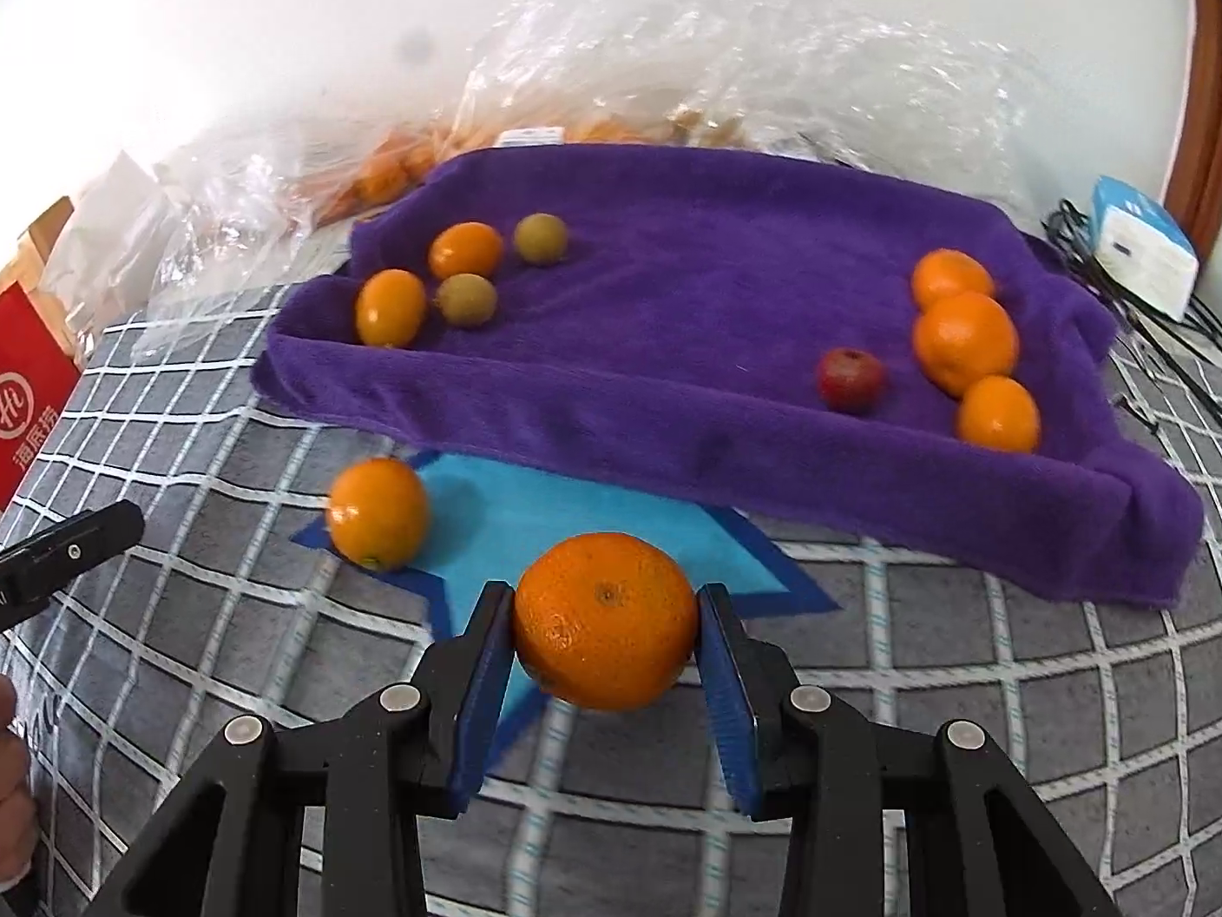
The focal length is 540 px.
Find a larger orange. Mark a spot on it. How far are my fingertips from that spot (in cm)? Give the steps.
Where the fingertips would meet: at (609, 608), depth ~ 12.9 cm
Larger orange: at (606, 616), depth ~ 10.1 cm
Forward = object depth - fingertip depth = 10.1 - 12.9 = -2.8 cm
Right of the fingertips ~ -0.1 cm
Down from the fingertips ~ -0.6 cm
Distance = sqrt(forward**2 + right**2 + down**2) = sqrt((-2.8)**2 + (-0.1)**2 + (-0.6)**2) = 2.9 cm
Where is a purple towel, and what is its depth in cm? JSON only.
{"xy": [654, 361], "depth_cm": 19.8}
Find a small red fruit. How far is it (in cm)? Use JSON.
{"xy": [852, 381], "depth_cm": 16.3}
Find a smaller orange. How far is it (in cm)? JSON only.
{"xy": [996, 416], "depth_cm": 13.7}
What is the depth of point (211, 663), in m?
0.134
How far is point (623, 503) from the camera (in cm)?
16.5
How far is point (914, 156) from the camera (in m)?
0.287
